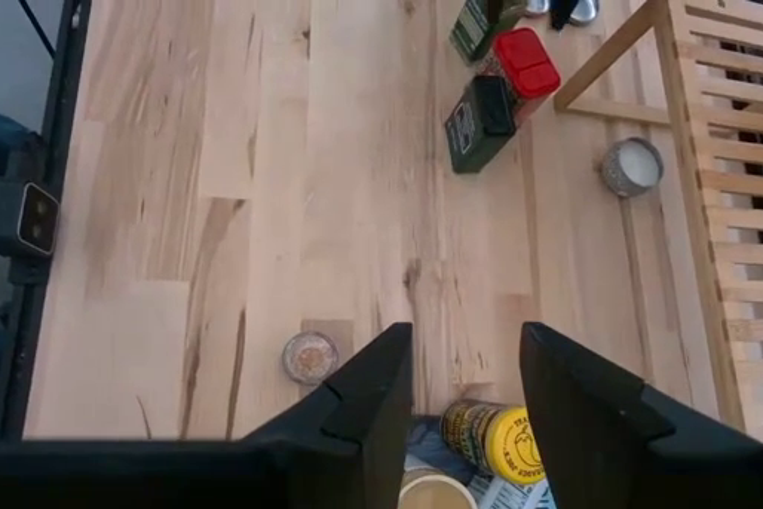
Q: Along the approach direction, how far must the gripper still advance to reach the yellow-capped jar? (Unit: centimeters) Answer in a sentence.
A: Looking down the gripper's axis, the fingertips are behind the yellow-capped jar by 17.3 cm.
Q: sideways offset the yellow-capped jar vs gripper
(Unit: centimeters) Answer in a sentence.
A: The side-to-side move that centers the gripper on the yellow-capped jar is 3.0 cm right.
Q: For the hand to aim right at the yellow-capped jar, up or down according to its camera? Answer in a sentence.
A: Going by the hand-eye camera, the hand must shift toward the yellow-capped jar down.
